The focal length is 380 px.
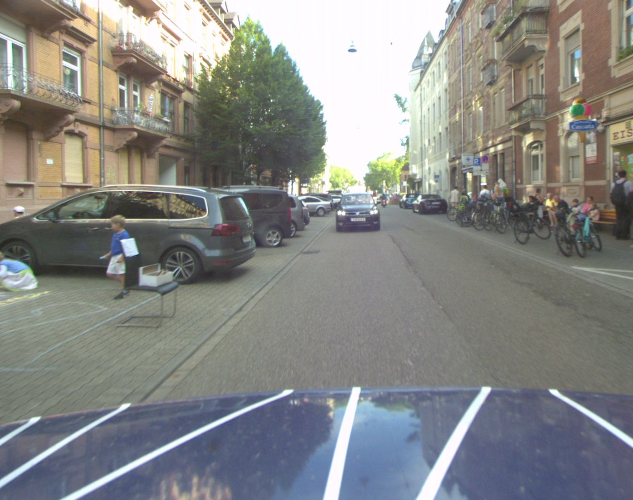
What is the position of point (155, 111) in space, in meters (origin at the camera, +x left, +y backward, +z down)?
(9.20, -22.46, -8.11)

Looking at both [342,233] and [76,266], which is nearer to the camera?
[76,266]

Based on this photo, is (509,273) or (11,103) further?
(11,103)

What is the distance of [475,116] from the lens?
24.5 m

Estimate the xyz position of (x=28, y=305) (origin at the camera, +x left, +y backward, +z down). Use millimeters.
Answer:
(4196, -6370, 746)

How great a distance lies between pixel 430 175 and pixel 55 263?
134ft

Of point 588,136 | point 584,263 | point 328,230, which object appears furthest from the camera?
point 328,230

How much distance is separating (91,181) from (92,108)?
325cm

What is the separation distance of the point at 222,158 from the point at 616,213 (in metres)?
26.9

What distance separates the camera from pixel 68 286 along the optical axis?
24.5ft

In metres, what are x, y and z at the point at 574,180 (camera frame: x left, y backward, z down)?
(-10.03, -13.63, -2.68)

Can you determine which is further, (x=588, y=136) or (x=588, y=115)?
(x=588, y=136)

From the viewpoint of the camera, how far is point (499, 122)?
19894 millimetres

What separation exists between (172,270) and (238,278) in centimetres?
145

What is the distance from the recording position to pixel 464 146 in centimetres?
2768

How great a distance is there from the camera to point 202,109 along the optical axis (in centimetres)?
2836

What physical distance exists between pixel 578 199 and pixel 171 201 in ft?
44.4

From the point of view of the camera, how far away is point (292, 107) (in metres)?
23.2

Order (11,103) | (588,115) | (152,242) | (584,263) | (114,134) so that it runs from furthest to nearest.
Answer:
(114,134), (11,103), (588,115), (584,263), (152,242)

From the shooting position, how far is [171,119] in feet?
83.7

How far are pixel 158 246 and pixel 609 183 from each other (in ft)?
42.4

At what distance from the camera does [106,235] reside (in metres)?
6.99

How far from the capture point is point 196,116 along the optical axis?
24.2m
